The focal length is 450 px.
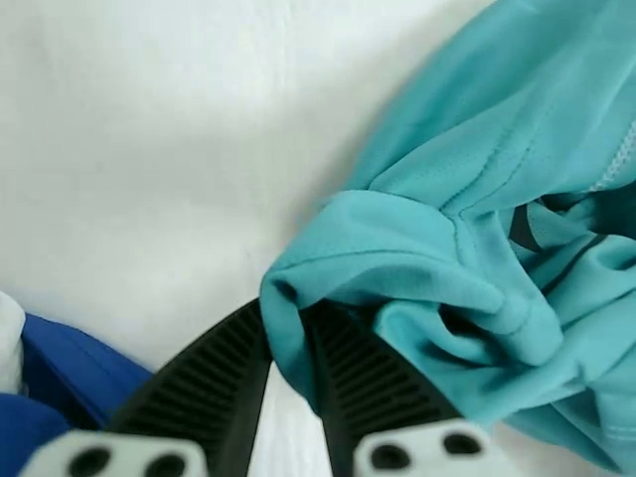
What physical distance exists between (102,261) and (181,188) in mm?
52

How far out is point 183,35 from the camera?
0.652ft

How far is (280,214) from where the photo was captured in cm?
20.3

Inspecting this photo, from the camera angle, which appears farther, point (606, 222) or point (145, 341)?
point (145, 341)

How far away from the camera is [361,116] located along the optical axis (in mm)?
195

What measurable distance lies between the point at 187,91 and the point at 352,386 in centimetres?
15.8

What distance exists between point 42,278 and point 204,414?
17.1 centimetres

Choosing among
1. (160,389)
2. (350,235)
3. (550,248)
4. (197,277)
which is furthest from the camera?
(197,277)

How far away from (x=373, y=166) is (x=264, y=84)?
6.5 cm

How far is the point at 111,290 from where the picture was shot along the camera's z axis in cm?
21.4

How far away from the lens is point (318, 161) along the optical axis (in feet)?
0.65

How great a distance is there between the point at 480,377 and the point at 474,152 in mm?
73

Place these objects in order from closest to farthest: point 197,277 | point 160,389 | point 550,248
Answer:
point 160,389 → point 550,248 → point 197,277

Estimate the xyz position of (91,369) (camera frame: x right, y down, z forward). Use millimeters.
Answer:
(-100, 59, 200)

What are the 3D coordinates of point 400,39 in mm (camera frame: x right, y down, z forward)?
(35, -84, 191)

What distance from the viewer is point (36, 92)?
8.16 inches

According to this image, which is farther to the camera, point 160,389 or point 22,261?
point 22,261

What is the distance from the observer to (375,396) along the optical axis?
3.55 inches

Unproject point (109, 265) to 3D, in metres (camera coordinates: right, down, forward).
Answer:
(-0.098, 0.014, 0.213)

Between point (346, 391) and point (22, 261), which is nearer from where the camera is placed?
point (346, 391)

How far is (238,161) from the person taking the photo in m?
0.20

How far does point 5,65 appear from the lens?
0.21 meters

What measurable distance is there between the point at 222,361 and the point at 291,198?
0.11 m
